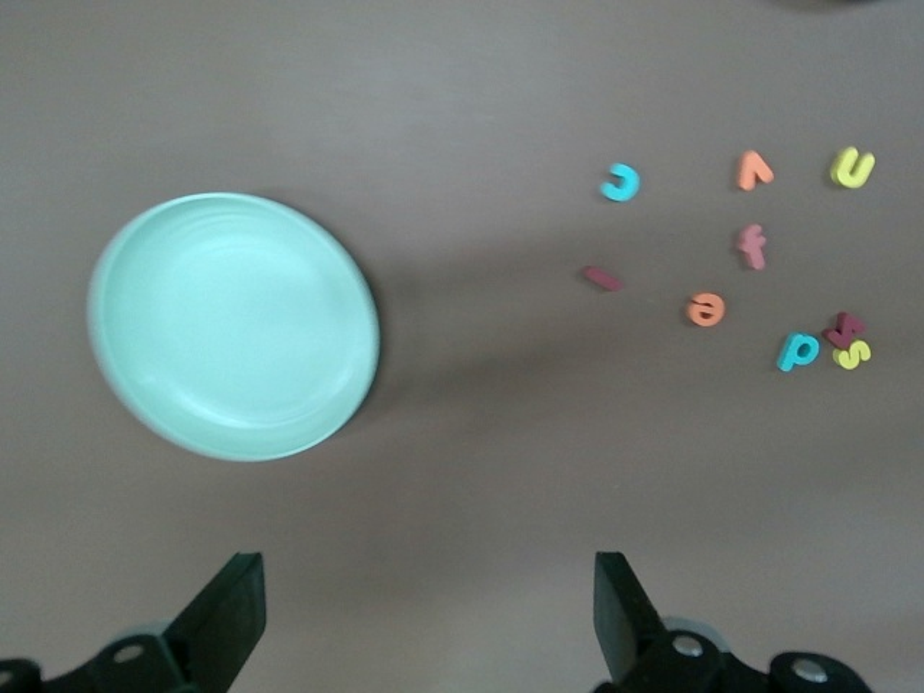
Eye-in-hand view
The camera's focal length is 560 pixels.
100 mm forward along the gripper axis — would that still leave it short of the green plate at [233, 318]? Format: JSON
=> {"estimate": true}
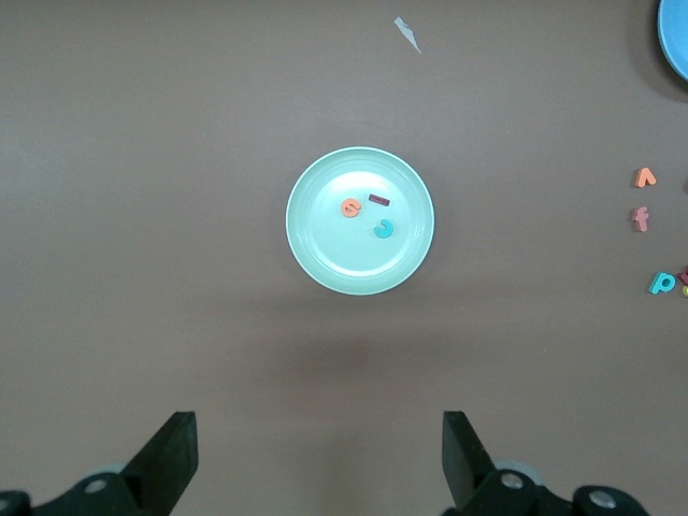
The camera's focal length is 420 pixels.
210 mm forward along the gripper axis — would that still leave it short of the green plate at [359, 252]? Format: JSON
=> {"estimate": true}
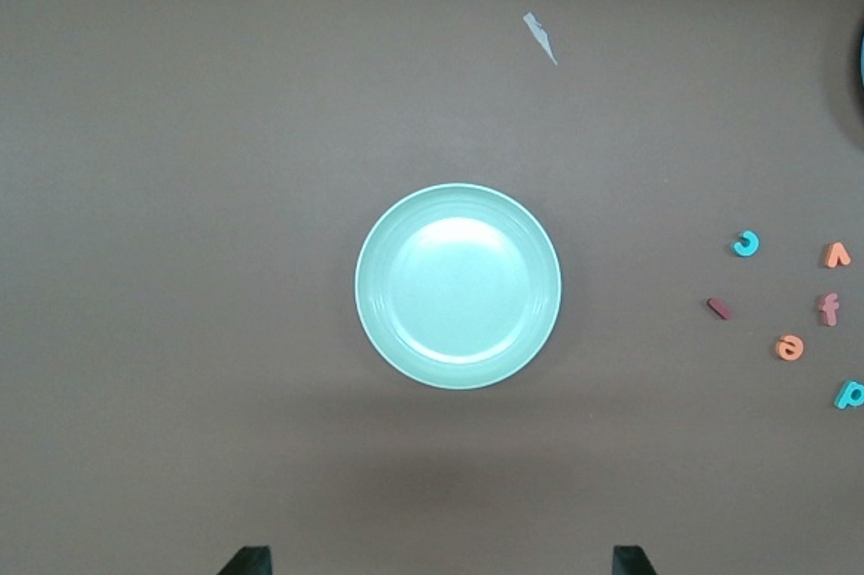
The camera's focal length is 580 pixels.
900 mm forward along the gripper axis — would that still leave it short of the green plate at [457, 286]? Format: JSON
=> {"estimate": false}
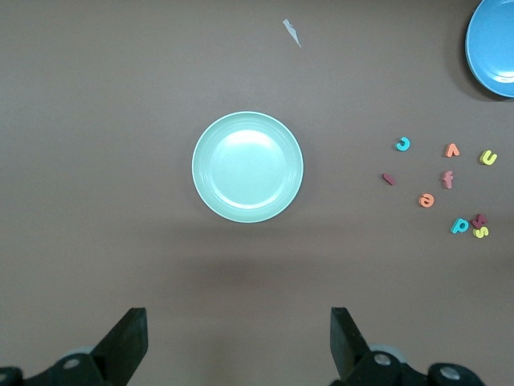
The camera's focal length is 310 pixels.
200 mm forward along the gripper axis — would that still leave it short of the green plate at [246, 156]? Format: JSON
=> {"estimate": true}
